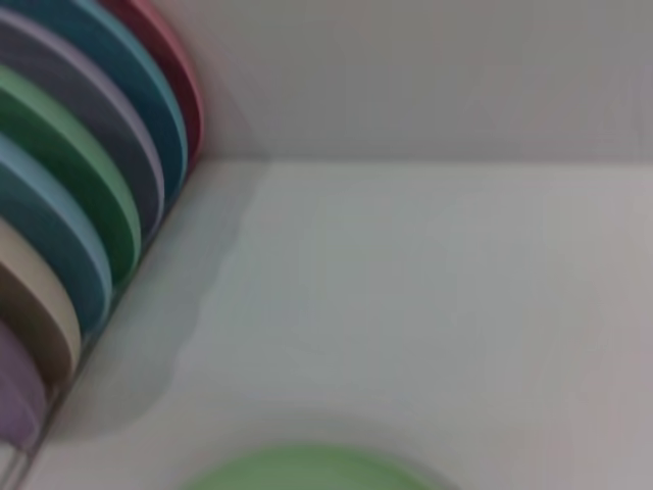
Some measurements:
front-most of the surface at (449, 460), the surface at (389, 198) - The surface at (449, 460)
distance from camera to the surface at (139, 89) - 15 in
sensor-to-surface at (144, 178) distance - 14 in
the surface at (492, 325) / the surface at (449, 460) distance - 3 in
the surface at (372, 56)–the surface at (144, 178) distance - 6 in
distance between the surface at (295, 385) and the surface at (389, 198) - 6 in
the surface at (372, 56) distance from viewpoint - 14 in
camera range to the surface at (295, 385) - 13 in
